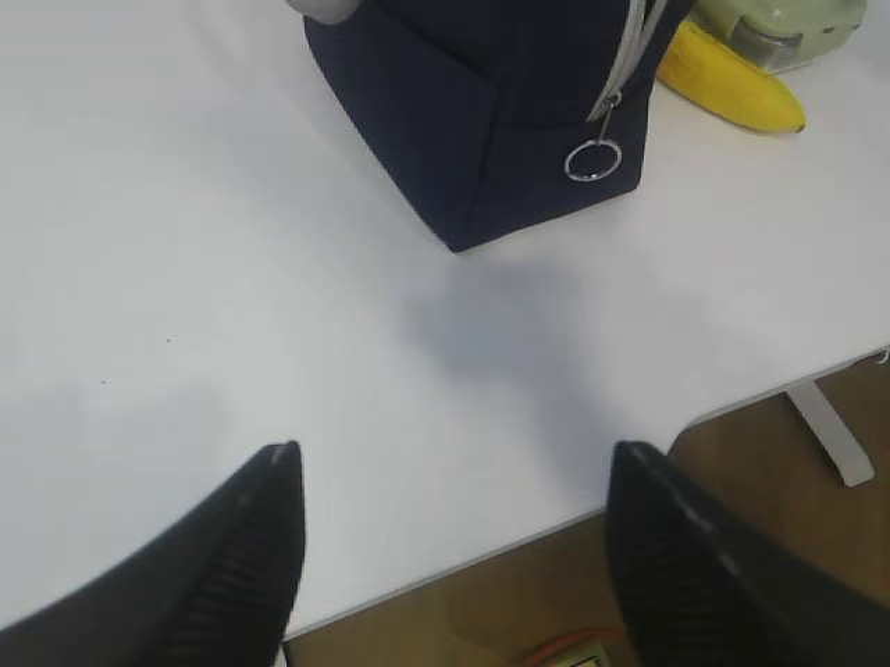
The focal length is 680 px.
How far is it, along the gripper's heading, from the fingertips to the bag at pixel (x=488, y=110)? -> around 23.7 centimetres
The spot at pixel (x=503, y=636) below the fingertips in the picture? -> yes
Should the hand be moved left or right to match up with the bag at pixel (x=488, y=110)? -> right
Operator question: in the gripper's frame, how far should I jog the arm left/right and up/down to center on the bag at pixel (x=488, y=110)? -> 1.7 centimetres to the right, then 4.5 centimetres up
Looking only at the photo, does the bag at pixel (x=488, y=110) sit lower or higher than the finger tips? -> higher
